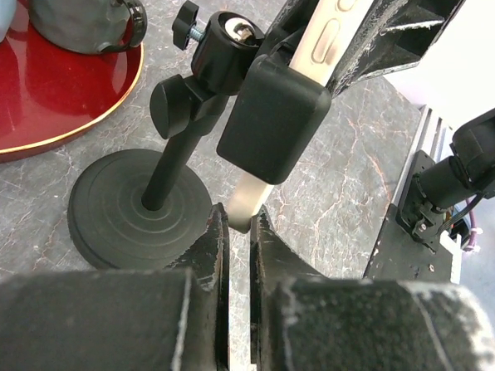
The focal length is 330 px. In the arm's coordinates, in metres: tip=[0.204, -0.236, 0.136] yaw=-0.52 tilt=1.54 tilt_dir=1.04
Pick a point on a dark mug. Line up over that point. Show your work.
Dark mug: at (85, 10)
Spot straight below the gripper: (166, 292)
Gap right in the picture ≈ -0.119 m
Gap up in the picture ≈ 0.197 m
Picture right, in the arm's axes = (cos(yaw), sin(yaw)) = (cos(-0.52), sin(-0.52)) = (0.868, -0.497)
Picture up, in the arm's axes = (-sin(yaw), cos(yaw)) = (0.497, 0.868)
Move = gap right × picture right + gap up × picture up = -0.119 × (0.868, -0.497) + 0.197 × (0.497, 0.868) = (-0.005, 0.230) m
New position = tip + move = (0.204, -0.236) + (-0.005, 0.230) = (0.199, -0.006) m
Distance to move = √((-0.005)² + 0.230²) = 0.230 m
Lined up before moving (within 0.02 m)? 0.230 ≥ 0.02, so no
